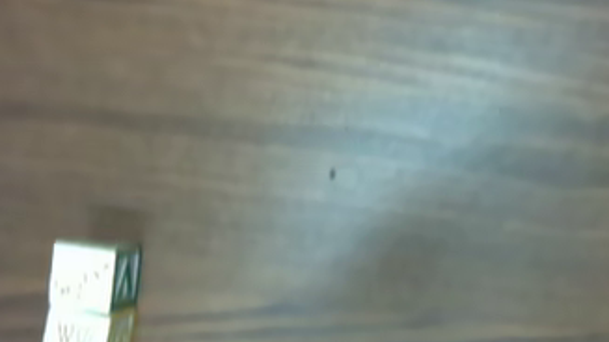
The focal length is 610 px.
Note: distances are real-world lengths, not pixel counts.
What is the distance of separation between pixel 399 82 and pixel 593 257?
0.432 feet

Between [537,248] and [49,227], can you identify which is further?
[49,227]

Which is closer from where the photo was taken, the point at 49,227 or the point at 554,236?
the point at 554,236

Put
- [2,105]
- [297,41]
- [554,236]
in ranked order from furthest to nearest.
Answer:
[2,105], [297,41], [554,236]

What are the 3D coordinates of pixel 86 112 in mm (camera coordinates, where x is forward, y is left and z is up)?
(331, 111, 30)

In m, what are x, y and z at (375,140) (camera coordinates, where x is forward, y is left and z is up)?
(0.306, -0.037, 0.015)

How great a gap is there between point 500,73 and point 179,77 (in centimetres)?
16.3

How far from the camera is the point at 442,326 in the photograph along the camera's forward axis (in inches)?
11.68

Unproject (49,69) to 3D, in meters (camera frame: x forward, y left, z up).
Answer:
(0.335, 0.130, 0.052)

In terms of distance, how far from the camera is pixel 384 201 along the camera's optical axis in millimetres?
304

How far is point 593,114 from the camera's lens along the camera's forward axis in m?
0.289

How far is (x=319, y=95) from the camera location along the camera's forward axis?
0.312 meters

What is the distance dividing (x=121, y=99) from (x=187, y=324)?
12.1 cm

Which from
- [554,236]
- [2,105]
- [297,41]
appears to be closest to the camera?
[554,236]

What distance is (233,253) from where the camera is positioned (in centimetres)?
31.6

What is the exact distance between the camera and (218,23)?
1.056 ft

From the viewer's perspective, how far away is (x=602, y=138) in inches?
11.34

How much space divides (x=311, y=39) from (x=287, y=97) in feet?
0.104

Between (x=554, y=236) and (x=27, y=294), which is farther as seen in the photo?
(x=27, y=294)

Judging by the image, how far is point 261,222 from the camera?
31.4 cm

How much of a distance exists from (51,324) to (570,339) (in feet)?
0.834

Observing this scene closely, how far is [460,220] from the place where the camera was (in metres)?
0.298

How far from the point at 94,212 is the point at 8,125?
0.211 ft
